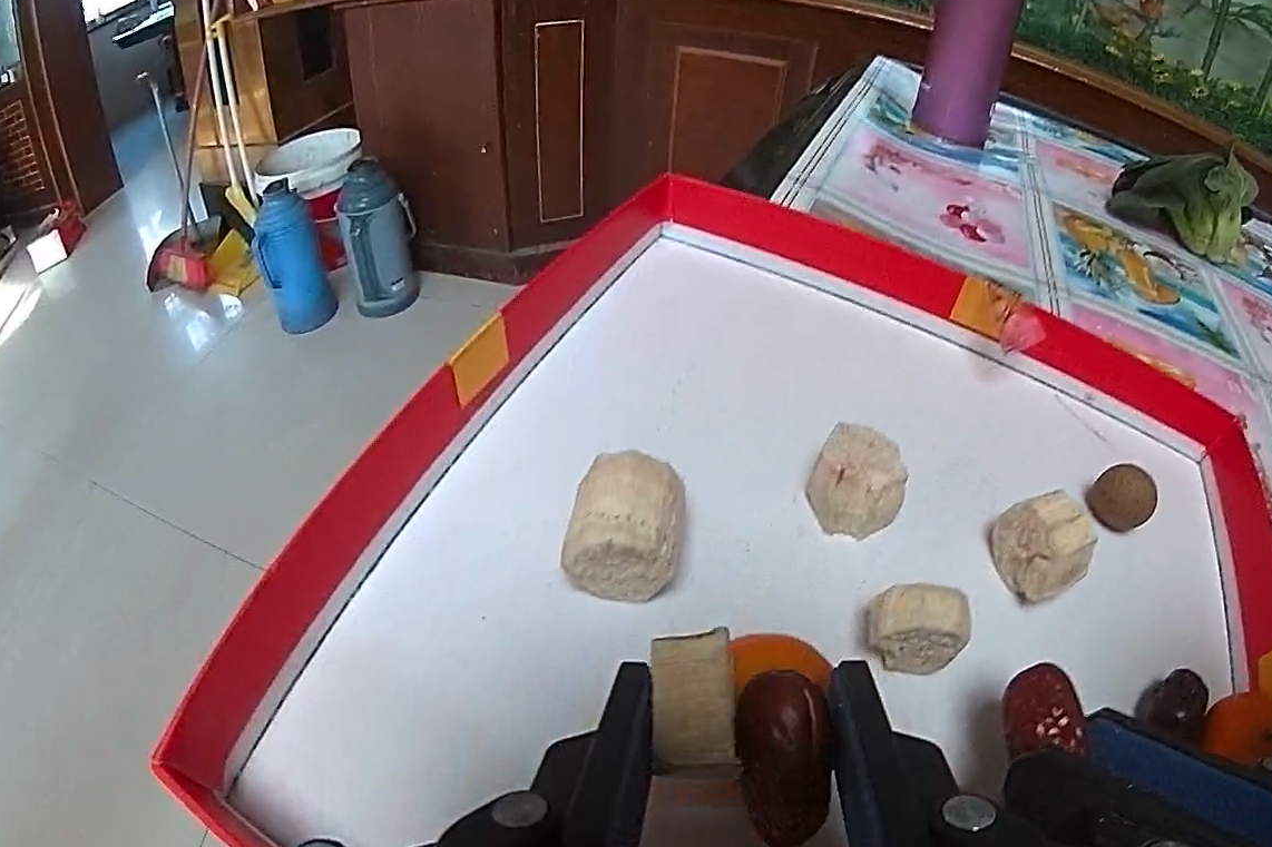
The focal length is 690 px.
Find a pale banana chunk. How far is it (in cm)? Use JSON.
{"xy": [624, 534], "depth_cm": 14.4}
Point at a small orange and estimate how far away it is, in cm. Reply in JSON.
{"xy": [1249, 725], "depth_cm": 13.5}
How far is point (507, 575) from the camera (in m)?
0.16
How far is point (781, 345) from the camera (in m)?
0.23
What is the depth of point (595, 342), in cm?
21.6
